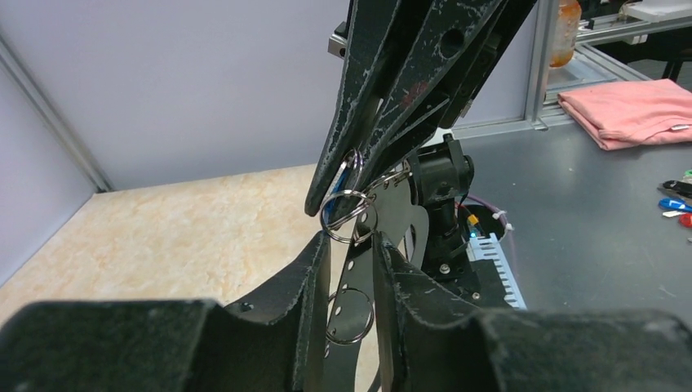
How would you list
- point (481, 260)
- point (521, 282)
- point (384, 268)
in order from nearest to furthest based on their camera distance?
point (384, 268), point (521, 282), point (481, 260)

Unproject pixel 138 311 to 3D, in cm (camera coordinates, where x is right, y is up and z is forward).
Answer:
(-2.0, -1.1, 3.3)

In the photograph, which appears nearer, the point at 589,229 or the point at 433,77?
the point at 433,77

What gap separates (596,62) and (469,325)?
3.753ft

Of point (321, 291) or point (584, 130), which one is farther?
point (584, 130)

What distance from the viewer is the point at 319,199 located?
0.458 feet

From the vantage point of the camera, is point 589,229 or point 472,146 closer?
point 589,229

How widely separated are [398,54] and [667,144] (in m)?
0.701

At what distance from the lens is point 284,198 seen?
680 mm

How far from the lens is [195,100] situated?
2.411 ft

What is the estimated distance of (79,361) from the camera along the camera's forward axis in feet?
0.099

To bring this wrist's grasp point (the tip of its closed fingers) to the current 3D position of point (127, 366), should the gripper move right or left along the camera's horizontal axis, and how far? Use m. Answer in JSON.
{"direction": "left", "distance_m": 0.019}

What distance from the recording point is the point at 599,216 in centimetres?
50.1

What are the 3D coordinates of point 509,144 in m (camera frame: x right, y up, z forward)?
(0.307, 0.099, 0.684)

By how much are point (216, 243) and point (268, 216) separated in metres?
0.099

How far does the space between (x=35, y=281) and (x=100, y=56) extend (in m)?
0.434

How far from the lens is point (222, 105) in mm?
742

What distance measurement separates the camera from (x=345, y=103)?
0.429ft

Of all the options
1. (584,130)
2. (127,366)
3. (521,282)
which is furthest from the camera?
(584,130)

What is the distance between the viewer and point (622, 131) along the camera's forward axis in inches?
23.76

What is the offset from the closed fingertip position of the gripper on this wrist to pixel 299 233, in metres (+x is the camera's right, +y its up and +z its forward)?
(-0.088, -0.044, 0.442)

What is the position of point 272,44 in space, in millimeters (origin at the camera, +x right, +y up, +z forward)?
(-151, 287, 666)

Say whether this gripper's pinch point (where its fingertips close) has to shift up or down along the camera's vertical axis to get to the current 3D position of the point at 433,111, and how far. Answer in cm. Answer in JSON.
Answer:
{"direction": "up", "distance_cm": 5.6}

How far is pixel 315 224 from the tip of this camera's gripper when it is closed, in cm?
45.6

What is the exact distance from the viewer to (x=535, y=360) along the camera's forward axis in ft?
0.100

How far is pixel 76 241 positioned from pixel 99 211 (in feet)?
0.307

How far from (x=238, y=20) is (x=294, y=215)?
371 mm
